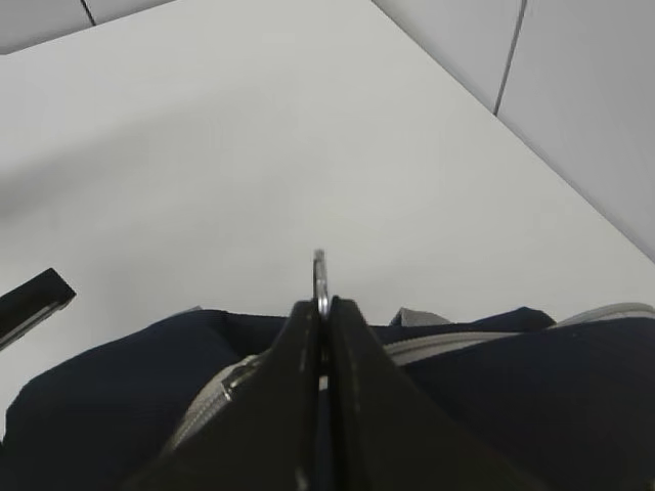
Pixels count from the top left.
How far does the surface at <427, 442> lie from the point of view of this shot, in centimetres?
7 centimetres
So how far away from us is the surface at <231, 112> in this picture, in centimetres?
55 centimetres
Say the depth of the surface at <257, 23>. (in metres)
0.66 metres
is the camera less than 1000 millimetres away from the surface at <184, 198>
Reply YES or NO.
YES
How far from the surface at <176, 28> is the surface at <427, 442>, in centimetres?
70 centimetres
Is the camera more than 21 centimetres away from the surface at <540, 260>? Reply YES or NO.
YES
